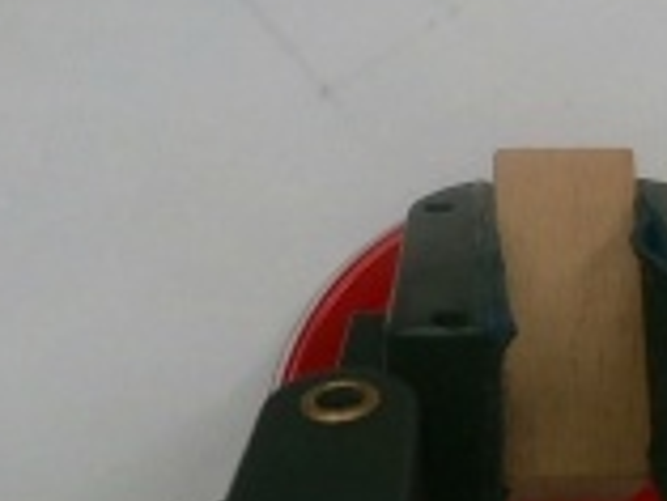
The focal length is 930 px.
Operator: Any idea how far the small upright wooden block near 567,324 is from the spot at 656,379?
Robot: 1.2 cm
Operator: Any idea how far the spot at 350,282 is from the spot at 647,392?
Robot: 5.7 cm
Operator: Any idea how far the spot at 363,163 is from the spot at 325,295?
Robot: 3.8 cm
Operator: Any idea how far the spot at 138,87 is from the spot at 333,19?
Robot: 4.0 cm
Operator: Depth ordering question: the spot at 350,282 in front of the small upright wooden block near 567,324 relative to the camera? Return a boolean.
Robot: false
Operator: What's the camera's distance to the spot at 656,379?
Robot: 9.3 cm
